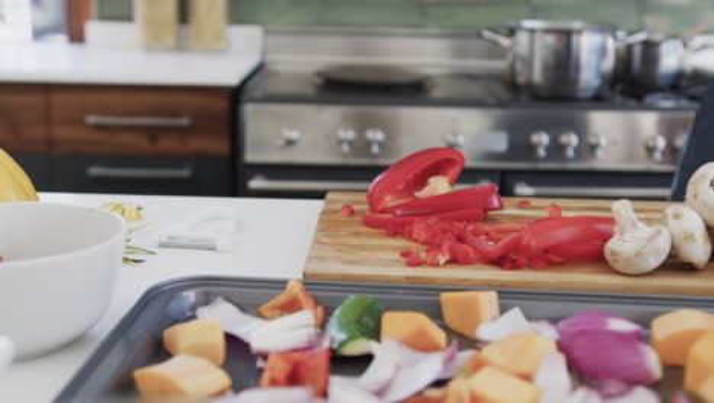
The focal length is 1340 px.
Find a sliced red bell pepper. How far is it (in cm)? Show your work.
Location: (450, 202)
Endpoints: (385, 211), (499, 196)
Size in pixels = √((499 − 385)² + (211 − 196)²) = 115 px
Actual size ≈ 9.0 cm
Depth = focal length × actual size ÷ size in pixels = 1340 × 9.0 ÷ 115 = 104.9 cm
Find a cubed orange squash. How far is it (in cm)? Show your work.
Location: (180, 379)
Endpoints: (135, 380), (229, 377)
Size in pixels = √((229 − 135)² + (380 − 377)²) = 94 px
Actual size ≈ 5.2 cm
Depth = focal length × actual size ÷ size in pixels = 1340 × 5.2 ÷ 94 = 74.1 cm
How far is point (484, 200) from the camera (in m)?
1.055
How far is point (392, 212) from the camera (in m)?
1.052
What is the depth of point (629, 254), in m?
0.924
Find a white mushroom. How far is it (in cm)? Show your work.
Location: (635, 243)
Endpoints: (612, 203), (652, 269)
Size in pixels = √((652 − 612)² + (269 − 203)²) = 77 px
Actual size ≈ 5.3 cm
Depth = focal length × actual size ÷ size in pixels = 1340 × 5.3 ÷ 77 = 92.2 cm
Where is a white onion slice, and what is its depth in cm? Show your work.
Location: (231, 318)
Endpoints: (200, 307), (255, 328)
Size in pixels = √((255 − 200)² + (328 − 307)²) = 59 px
Actual size ≈ 3.7 cm
Depth = focal length × actual size ÷ size in pixels = 1340 × 3.7 ÷ 59 = 84.0 cm
